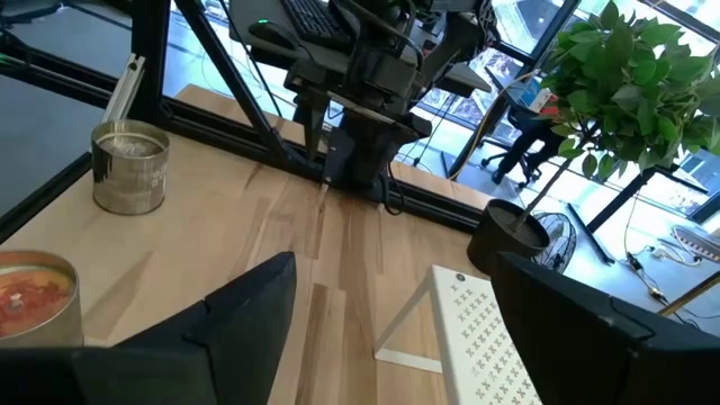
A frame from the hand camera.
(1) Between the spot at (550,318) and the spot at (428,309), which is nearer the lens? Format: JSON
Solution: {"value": "spot at (550,318)"}
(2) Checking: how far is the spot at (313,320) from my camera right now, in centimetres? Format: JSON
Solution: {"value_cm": 42.6}
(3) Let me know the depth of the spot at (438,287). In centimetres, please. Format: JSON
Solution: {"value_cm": 32.5}
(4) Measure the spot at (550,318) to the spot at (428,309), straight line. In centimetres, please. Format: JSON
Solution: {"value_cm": 45.2}
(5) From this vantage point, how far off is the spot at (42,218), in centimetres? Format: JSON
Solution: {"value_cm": 38.6}
